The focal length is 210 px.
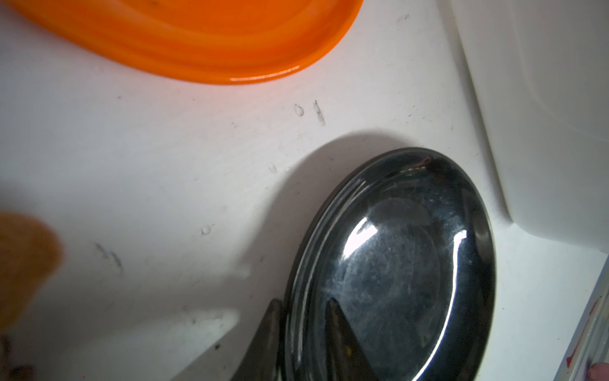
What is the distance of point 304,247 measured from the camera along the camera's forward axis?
0.297ft

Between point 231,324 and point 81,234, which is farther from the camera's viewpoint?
point 231,324

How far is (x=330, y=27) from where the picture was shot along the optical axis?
8.8 centimetres

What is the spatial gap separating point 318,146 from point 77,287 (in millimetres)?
99

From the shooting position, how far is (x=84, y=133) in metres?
0.067

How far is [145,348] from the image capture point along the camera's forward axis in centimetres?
7.6

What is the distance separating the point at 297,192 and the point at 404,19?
0.384ft

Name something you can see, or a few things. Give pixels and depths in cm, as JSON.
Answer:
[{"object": "bin wall", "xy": [544, 115], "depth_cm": 12.5}, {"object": "orange plate", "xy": [197, 40], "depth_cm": 7.3}, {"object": "black plate", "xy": [395, 270], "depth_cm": 11.7}]

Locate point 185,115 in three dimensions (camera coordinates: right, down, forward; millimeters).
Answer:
(-43, -24, 79)

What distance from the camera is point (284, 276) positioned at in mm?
98

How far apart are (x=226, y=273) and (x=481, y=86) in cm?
18.7

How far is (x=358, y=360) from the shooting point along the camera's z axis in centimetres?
6.3

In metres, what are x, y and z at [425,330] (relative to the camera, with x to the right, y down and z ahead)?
(0.072, 0.079, 0.125)

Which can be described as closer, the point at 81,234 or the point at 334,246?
the point at 81,234

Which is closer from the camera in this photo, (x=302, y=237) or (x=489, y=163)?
(x=302, y=237)

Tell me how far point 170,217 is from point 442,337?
0.527 feet

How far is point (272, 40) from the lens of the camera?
8.3 cm

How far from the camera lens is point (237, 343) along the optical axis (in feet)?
0.296
